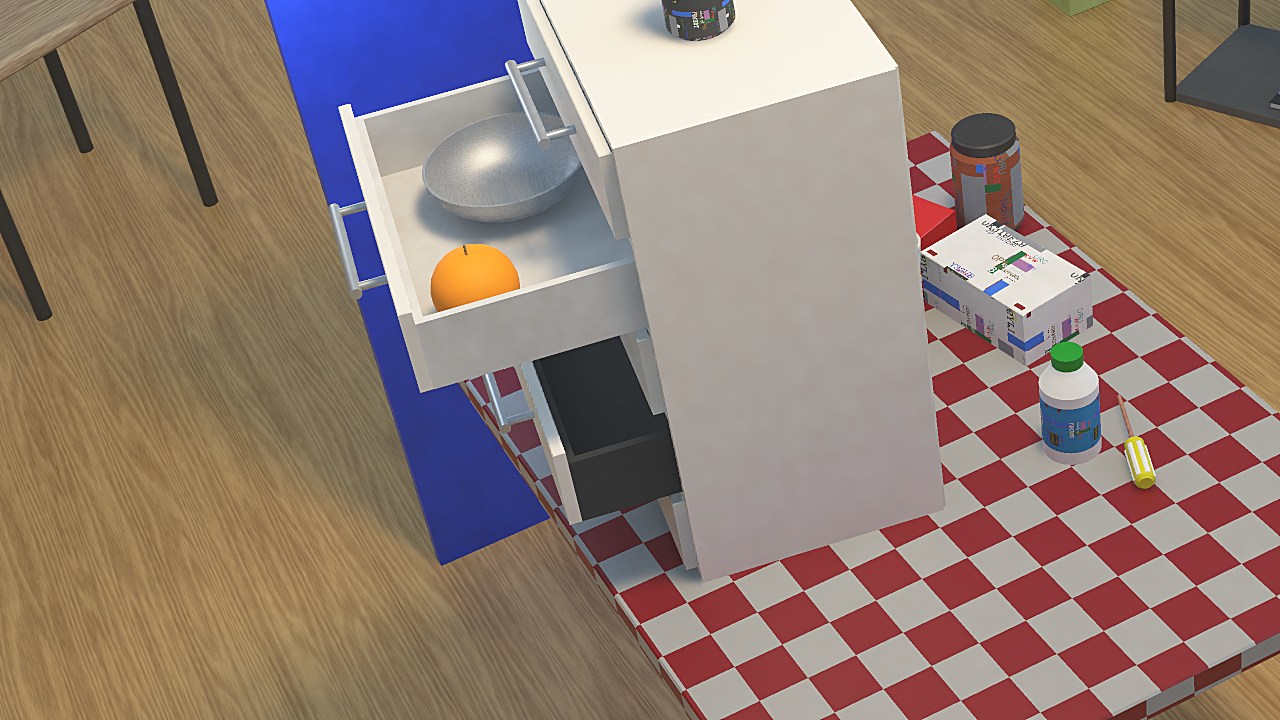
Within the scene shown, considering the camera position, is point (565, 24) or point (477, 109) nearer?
point (565, 24)

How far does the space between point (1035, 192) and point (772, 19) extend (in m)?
1.75

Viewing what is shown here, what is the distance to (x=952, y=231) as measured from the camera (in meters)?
2.39

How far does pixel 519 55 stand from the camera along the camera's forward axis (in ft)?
8.88

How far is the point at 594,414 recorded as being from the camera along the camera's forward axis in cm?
210.8

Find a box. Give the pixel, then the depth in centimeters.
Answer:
[1007, 289], 221.9 centimeters

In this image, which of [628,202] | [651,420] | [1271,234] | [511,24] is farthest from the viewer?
[1271,234]

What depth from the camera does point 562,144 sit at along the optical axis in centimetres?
209.3

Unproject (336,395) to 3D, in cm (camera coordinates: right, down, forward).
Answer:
(-47.8, 5.6, 343.4)

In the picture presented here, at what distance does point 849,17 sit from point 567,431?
498mm

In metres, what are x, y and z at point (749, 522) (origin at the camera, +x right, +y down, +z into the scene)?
(0.102, 0.151, 2.027)

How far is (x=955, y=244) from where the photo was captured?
229.4 centimetres

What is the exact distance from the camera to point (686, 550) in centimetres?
204.5

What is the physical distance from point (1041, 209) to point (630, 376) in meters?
1.53

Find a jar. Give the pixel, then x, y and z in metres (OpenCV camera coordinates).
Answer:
(987, 170), at (0.373, -0.203, 2.339)

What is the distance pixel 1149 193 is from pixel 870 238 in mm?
1742

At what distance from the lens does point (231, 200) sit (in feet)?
12.92

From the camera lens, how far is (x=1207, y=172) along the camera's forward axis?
138.21 inches

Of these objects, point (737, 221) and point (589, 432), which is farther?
point (589, 432)
